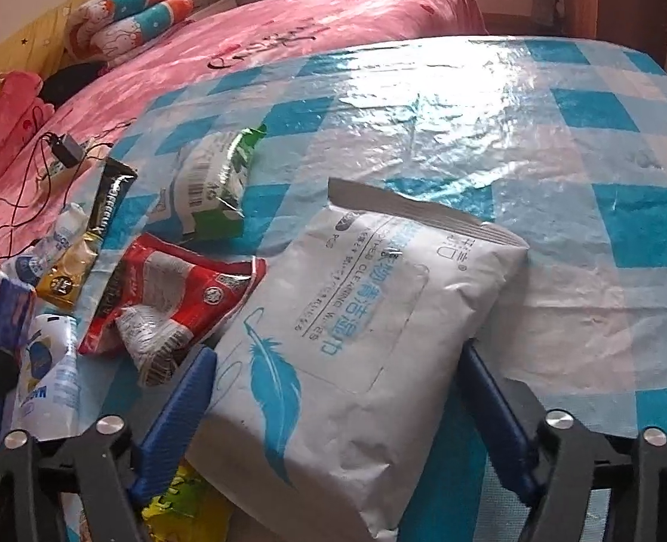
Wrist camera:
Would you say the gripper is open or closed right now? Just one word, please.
Open
Which sits closer to the camera, the blue-and-white checked tablecloth near x=605, y=215 or the black-and-gold sachet near x=98, y=227, in this frame? Format: JSON
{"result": "blue-and-white checked tablecloth"}
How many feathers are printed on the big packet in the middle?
One feather
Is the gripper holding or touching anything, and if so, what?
It appears to have its fingers on either side of the large white packet of wipes.
Which is at less depth: the crumpled red wrapper near x=175, y=287 or the green-and-white pouch near x=211, y=179? Format: JSON
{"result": "crumpled red wrapper"}
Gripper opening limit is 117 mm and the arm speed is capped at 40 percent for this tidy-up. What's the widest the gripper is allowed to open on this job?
117 mm
